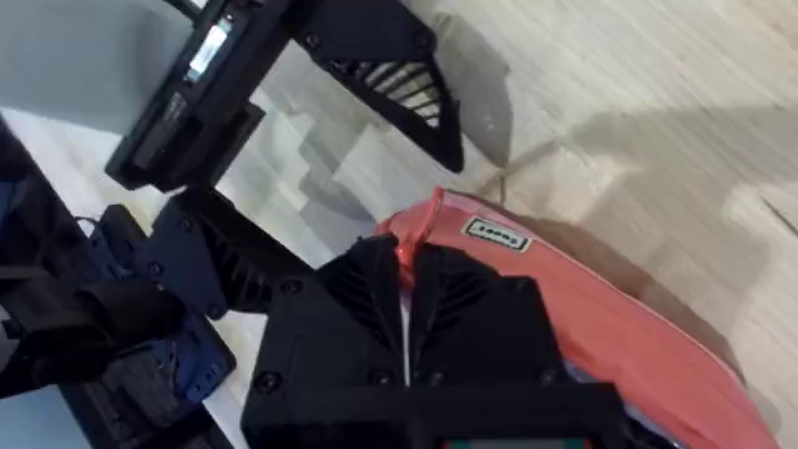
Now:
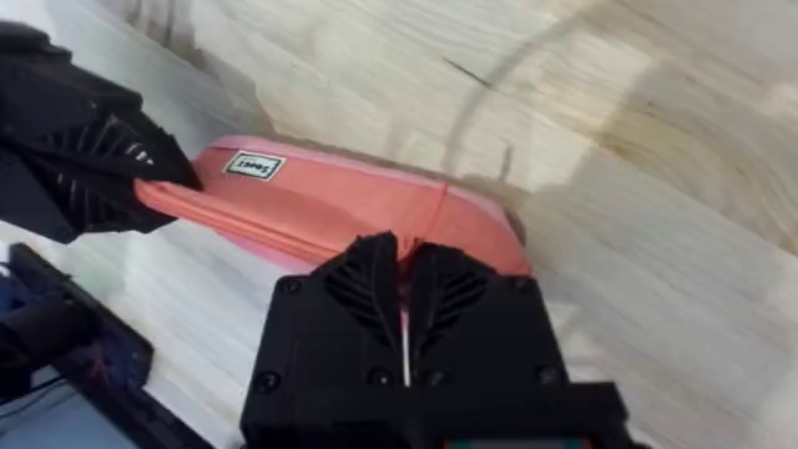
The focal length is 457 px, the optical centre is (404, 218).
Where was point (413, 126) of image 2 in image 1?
[689, 253]
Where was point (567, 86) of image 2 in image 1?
out of view
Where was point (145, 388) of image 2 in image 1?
[205, 402]
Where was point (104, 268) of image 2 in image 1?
hidden
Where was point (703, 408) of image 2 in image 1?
out of view
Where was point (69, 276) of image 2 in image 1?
hidden
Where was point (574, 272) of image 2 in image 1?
out of view
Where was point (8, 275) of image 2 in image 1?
[90, 231]
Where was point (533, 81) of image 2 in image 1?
out of view
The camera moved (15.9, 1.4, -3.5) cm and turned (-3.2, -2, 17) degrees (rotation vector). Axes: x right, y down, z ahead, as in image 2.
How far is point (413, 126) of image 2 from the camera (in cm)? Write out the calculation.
Match in image 1: (689, 253)
Lens distortion: small
Corrected for the turn = (689, 253) rotated by (3.2, 2, -17) degrees = (706, 139)
Parallax in x = 706 - 413 = 293 px
Pixels from centre = 706 - 404 = 302 px
Depth = (focal length * move right - pixels from centre * move ahead) / parallax = (457 * 15.9 - 302 * (-3.5)) / 293 = (7266.3 - (-1057)) / 293 = 8323.3 / 293 = 28.4 cm
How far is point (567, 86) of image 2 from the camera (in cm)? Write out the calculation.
Match in image 1: out of view, so can't triangulate
Depth by eye ~ 24.4 cm
